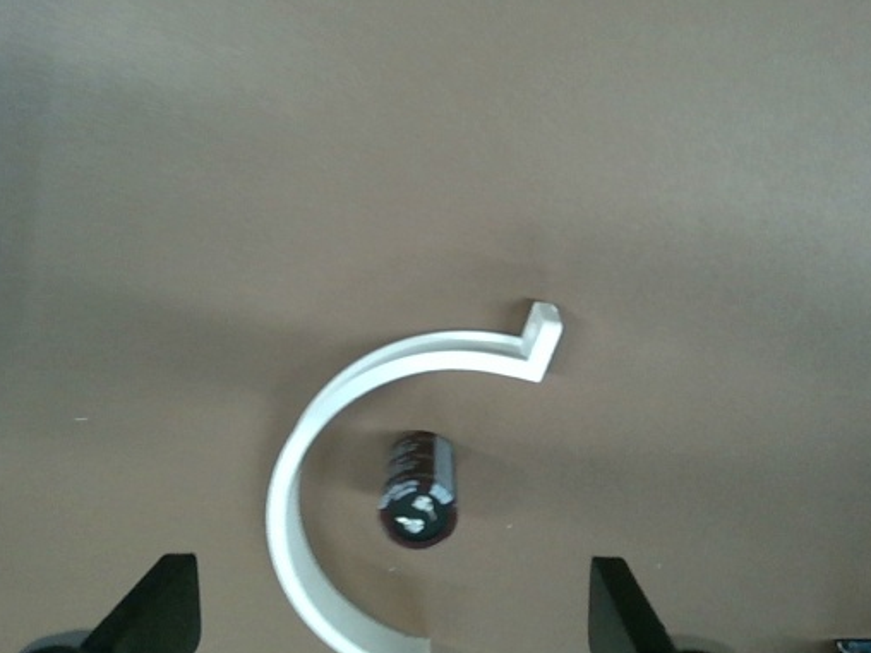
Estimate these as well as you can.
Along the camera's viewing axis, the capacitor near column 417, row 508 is 24 cm out.
